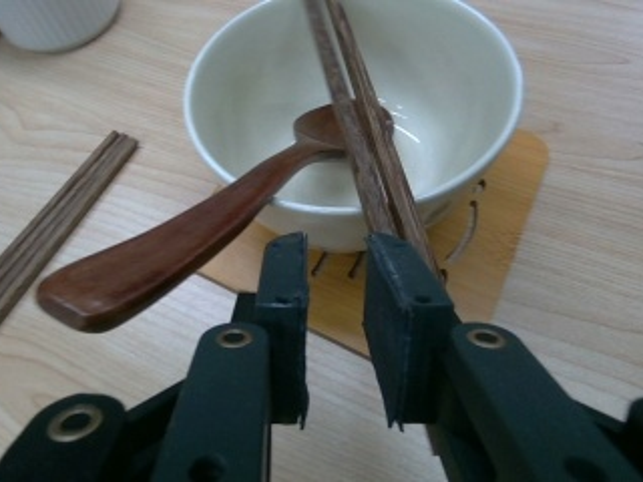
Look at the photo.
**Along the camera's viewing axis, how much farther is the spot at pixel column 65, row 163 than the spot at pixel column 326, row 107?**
Around 3.2 cm

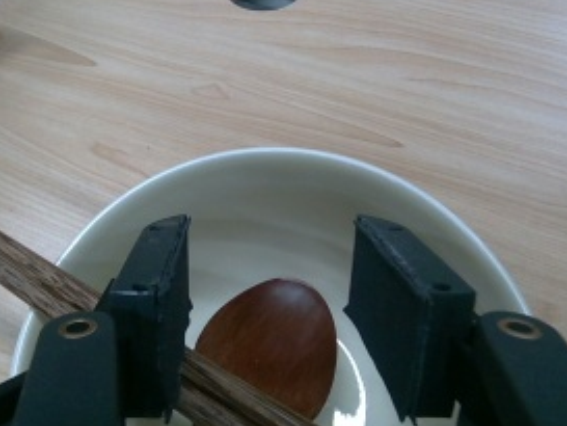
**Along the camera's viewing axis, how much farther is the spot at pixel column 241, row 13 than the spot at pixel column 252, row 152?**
Around 14.7 cm

